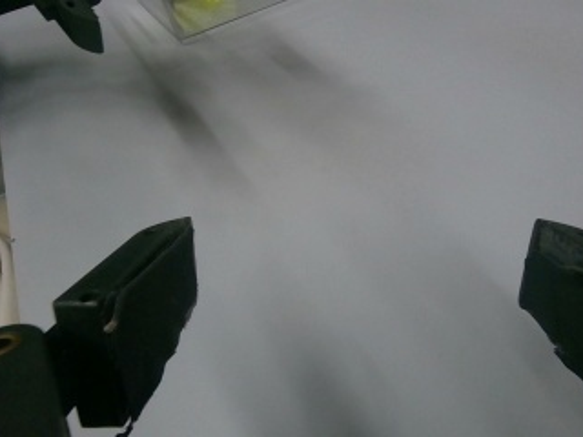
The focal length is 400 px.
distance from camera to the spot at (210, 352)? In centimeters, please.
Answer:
17.1 cm.
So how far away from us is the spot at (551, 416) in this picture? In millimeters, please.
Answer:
130 mm.
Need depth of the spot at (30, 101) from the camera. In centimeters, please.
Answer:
35.2 cm.
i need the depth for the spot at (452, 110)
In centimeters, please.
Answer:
24.3 cm.
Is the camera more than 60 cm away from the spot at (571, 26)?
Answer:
No.
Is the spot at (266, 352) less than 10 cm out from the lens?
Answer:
No.
